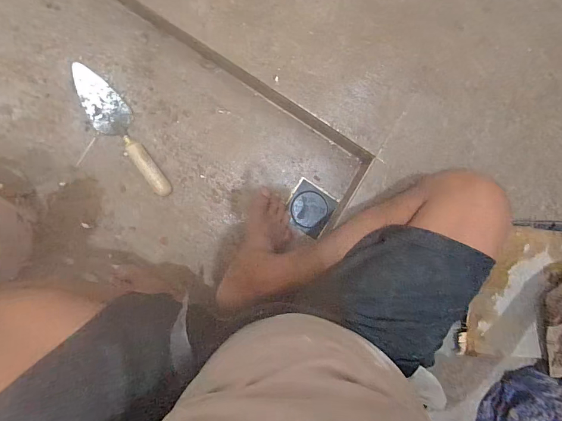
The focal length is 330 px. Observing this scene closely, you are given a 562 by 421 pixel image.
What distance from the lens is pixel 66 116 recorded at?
700mm

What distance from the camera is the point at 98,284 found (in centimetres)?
70.3

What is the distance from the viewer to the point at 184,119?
713 mm

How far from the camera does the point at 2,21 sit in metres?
0.689

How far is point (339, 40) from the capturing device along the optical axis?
63.3 centimetres

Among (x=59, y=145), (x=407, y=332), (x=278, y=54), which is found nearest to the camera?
(x=407, y=332)

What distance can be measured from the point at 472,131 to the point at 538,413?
605 mm

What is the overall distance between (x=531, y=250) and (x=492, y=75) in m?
0.370

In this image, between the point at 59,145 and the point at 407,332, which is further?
the point at 59,145

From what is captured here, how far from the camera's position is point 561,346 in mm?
652

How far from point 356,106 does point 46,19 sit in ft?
2.049

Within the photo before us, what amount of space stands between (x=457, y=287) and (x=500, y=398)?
40.6 centimetres

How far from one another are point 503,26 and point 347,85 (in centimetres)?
35.2

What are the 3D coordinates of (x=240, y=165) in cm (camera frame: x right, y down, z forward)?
(-8.3, -9.7, 72.3)

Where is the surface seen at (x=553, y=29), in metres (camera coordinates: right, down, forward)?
(0.585, -0.390, 0.666)

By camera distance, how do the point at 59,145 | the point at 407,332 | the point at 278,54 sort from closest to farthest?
the point at 407,332 → the point at 278,54 → the point at 59,145

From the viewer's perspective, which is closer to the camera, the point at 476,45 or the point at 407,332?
the point at 407,332

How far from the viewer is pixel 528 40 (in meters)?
0.649

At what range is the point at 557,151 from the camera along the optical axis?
658mm

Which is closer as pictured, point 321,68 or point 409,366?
point 409,366

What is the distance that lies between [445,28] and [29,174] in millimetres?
864

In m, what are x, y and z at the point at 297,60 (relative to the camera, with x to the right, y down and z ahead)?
(0.033, -0.285, 0.632)

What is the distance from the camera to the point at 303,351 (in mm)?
363
